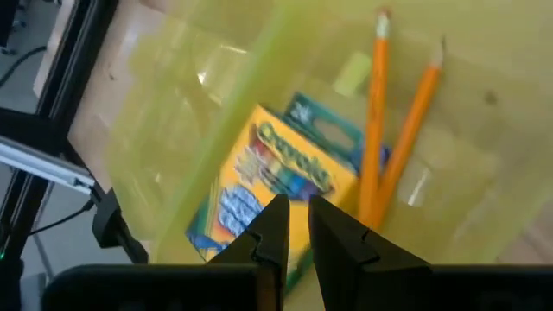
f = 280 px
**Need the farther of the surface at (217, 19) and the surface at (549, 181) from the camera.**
surface at (217, 19)

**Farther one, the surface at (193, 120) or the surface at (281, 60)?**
surface at (193, 120)

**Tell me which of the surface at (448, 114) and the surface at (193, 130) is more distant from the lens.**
surface at (193, 130)

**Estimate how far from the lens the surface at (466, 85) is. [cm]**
13.0

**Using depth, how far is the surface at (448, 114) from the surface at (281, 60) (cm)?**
9.3

